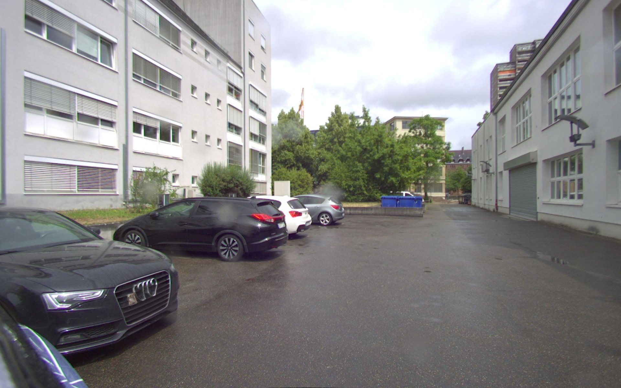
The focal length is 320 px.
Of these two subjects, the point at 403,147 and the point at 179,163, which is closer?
the point at 179,163

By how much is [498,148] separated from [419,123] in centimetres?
2941

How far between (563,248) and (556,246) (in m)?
0.18

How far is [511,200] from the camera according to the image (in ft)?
77.0

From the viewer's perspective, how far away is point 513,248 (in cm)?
883

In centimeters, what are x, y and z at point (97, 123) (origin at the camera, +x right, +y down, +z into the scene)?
(-1082, -348, 1675)

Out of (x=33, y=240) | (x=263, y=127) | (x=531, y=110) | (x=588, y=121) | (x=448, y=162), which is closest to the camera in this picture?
(x=33, y=240)

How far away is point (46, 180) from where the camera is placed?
41.9 ft

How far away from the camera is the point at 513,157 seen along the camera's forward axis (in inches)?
888

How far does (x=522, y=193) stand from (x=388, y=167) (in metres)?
11.1

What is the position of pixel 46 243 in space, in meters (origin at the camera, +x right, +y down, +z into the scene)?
(-3.74, 0.71, 4.66)

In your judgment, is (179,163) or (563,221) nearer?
(563,221)

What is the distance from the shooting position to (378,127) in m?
31.3

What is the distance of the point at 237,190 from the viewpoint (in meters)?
18.4

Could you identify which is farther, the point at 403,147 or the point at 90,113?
the point at 403,147

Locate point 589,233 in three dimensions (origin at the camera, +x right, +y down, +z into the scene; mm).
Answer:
(10010, 1391, 11369)

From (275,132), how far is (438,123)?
28.7m

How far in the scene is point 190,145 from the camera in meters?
21.9

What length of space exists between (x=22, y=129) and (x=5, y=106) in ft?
2.85

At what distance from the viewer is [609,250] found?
26.6 ft

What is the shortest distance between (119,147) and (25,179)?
15.0 feet

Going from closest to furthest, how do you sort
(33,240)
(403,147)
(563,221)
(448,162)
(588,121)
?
(33,240) → (588,121) → (563,221) → (403,147) → (448,162)

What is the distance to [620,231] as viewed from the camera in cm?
1008
